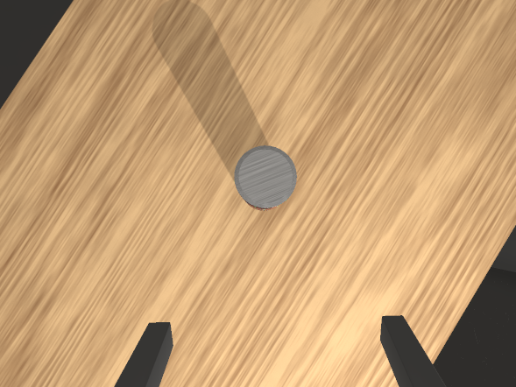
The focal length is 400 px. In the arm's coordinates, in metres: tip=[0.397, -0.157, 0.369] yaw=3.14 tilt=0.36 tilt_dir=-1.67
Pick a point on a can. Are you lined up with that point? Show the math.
Can: at (265, 177)
Where the gripper would land: (264, 253)
Error right in the picture ≈ 0.000 m
Error up in the picture ≈ 0.076 m
Picture right, in the arm's axes = (cos(yaw), sin(yaw)) = (cos(3.14), sin(3.14)) = (-1.000, 0.002)
Picture up, in the arm's axes = (-sin(yaw), cos(yaw)) = (-0.002, -1.000)
Move = error right × picture right + error up × picture up = 0.000 × (-1.000, 0.002) + 0.076 × (-0.002, -1.000) = (0.000, -0.076) m
New position = tip + move = (0.397, -0.157) + (0.000, -0.076) = (0.397, -0.233) m
Length of the move = √(0.000² + (-0.076)²) = 0.076 m
Lined up (within 0.02 m)? 0.076 ≥ 0.02, so no
